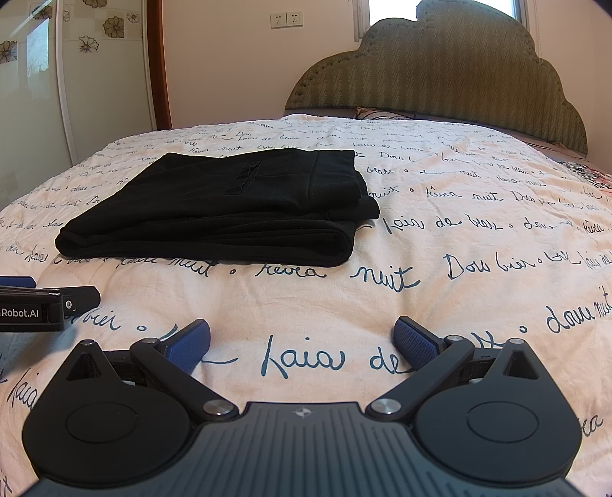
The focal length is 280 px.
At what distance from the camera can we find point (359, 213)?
220mm

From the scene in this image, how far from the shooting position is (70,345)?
4.78 inches

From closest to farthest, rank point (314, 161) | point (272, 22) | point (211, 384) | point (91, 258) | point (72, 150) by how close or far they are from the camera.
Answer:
point (211, 384)
point (91, 258)
point (314, 161)
point (72, 150)
point (272, 22)

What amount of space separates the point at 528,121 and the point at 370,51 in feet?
3.641

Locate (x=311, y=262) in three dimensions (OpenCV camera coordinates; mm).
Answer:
(5, 3, 182)

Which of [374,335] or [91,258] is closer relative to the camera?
[374,335]

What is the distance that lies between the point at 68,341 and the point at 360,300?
17.9 centimetres

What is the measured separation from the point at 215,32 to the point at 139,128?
0.708 metres

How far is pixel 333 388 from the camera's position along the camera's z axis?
11.0 centimetres

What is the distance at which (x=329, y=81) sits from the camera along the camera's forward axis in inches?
51.70

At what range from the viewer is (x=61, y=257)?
203 millimetres

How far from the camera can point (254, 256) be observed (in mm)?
188

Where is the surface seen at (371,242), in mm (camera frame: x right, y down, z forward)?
(49, -10, 202)

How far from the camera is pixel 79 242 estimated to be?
0.648 feet

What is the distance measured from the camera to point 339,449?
1.74 inches

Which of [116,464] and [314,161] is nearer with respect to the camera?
[116,464]

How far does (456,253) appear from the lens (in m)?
0.186

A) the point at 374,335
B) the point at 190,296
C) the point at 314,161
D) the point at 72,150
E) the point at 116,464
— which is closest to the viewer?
the point at 116,464

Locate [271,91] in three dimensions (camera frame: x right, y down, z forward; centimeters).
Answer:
(-18.0, -93.1, 140.3)

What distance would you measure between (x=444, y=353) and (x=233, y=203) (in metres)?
0.178

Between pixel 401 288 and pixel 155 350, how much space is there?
5.44 inches

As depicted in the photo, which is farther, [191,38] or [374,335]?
[191,38]

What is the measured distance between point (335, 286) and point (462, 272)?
87 mm
